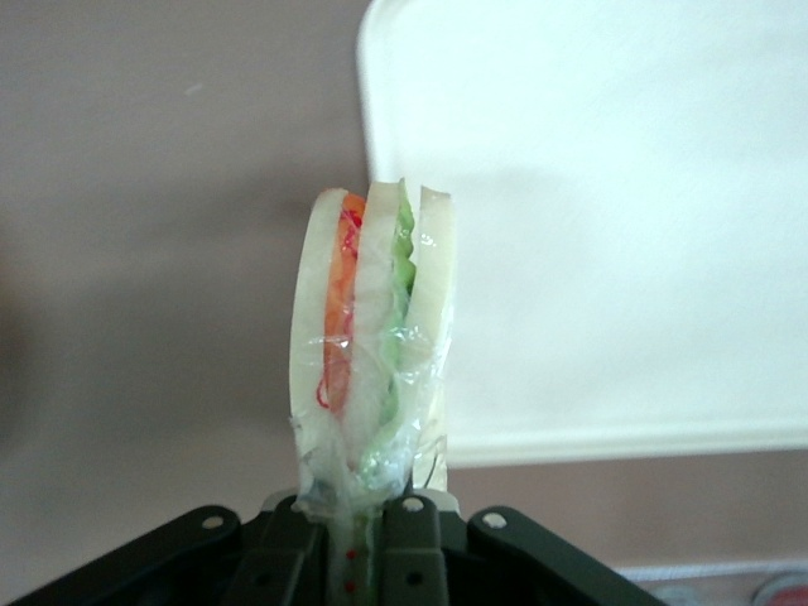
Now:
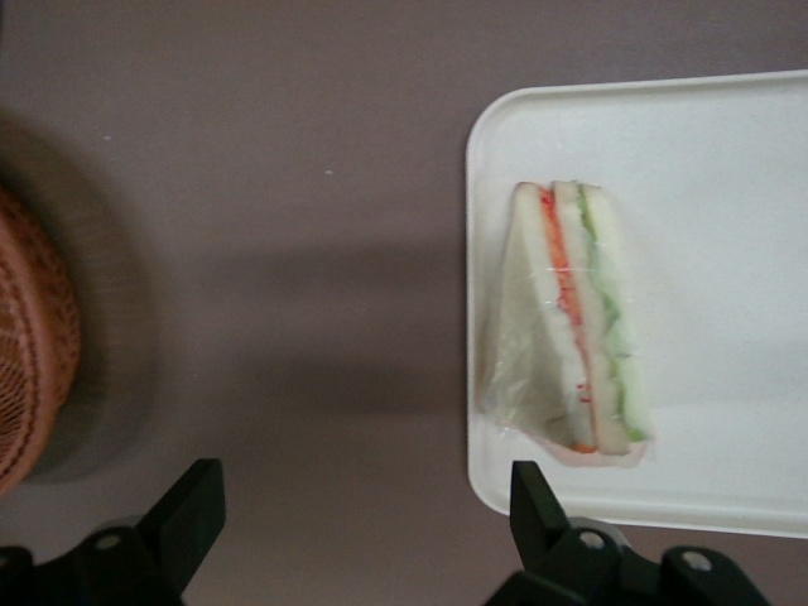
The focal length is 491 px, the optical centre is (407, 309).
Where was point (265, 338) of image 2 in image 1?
[148, 302]
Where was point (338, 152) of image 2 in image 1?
[200, 61]
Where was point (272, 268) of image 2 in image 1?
[140, 217]
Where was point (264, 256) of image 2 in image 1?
[128, 203]
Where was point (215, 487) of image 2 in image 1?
on the gripper
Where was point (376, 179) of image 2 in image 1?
[253, 96]
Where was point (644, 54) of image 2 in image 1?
out of view
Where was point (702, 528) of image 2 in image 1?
[639, 451]
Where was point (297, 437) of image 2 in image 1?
[205, 409]
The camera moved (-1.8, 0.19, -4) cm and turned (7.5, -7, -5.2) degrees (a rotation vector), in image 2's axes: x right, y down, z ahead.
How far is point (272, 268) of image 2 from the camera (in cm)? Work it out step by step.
Same point in image 1: (140, 217)
Lens distortion: small
Without the rotation = (140, 217) rotated by (-7.5, 7, 5.2) degrees = (223, 266)
Disparity in x = 223 - 272 = -49 px
Pixels from centre = 223 - 407 = -184 px
Depth = (focal length * move right - pixels from centre * move ahead) / disparity = (491 * (-1.8) - (-184) * (-4)) / (-49) = (-883.8 - 736) / (-49) = -1619.8 / (-49) = 33.1 cm
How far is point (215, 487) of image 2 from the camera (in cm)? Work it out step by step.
Same point in image 1: it moves with the camera, so can't triangulate
Estimated depth: about 14.2 cm
